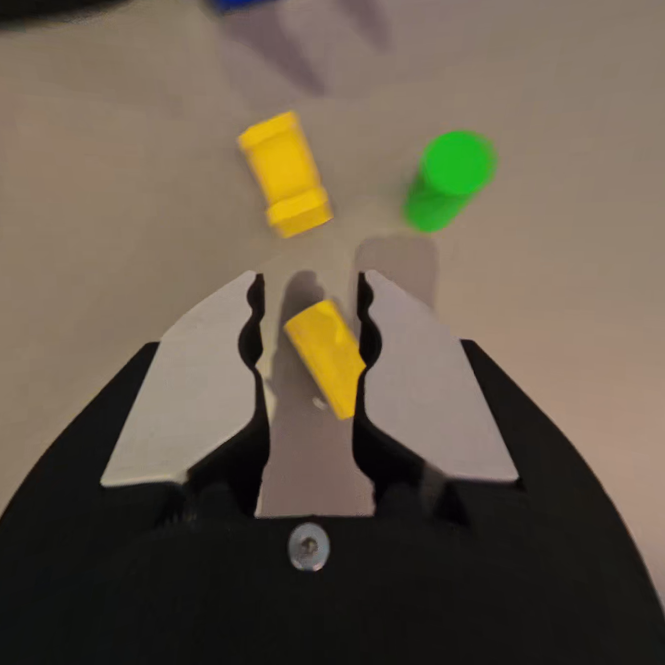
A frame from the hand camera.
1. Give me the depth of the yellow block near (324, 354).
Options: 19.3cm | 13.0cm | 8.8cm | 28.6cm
19.3cm
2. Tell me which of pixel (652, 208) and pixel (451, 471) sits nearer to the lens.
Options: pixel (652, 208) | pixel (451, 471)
pixel (451, 471)
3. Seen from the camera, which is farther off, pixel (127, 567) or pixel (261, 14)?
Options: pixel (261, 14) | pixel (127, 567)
pixel (261, 14)
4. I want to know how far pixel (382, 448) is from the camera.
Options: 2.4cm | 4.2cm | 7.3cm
7.3cm
